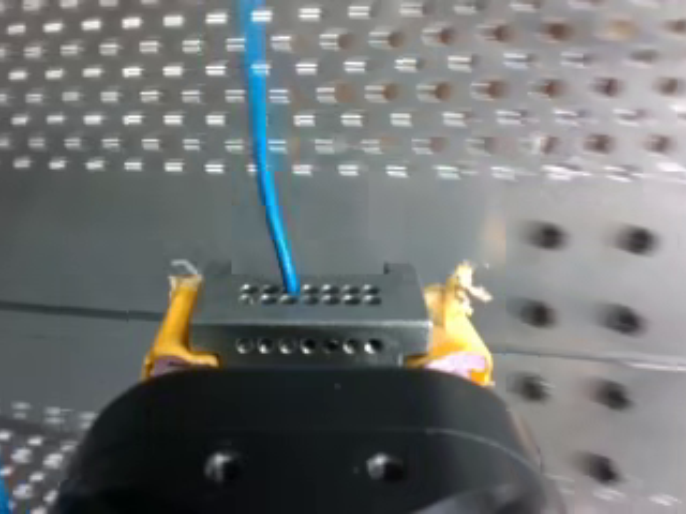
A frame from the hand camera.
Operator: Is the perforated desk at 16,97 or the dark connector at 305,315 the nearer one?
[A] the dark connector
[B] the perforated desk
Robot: A
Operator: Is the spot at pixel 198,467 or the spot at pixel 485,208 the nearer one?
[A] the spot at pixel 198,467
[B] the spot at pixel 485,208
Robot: A
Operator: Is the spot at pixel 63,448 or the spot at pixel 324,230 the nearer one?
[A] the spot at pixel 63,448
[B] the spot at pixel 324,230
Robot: B
